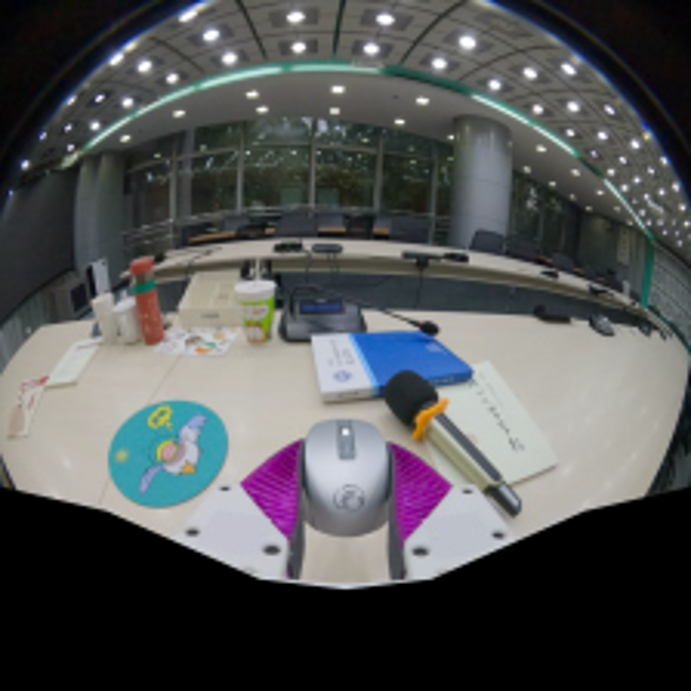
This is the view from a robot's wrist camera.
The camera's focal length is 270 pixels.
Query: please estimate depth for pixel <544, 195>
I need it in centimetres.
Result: About 493.1 centimetres from the camera.
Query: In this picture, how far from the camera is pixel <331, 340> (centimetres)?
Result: Somewhere near 58.8 centimetres.
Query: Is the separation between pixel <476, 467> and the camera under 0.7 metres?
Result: yep
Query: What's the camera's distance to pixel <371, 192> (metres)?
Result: Somewhere near 4.811 metres.
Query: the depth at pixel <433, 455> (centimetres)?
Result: Looks like 33.6 centimetres.
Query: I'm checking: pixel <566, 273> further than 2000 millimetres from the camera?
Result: yep
